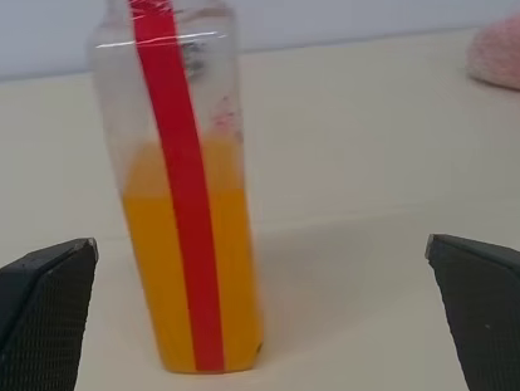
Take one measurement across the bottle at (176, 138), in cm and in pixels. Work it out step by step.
True span: about 4.1 cm
Edge pixels: (107, 145), (242, 133)
Span in pixels = sqrt((242 - 107)^2 + (145 - 133)^2) = 136 px
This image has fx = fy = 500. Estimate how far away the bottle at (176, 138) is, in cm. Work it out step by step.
Depth = focal length * true span / span in pixels = 500 * 4.1 / 136 = 15.1 cm
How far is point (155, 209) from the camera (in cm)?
16.1
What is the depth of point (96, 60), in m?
0.140
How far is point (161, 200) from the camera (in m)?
0.159
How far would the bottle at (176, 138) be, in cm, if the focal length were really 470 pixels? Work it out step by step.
Depth = focal length * true span / span in pixels = 470 * 4.1 / 136 = 14.2 cm
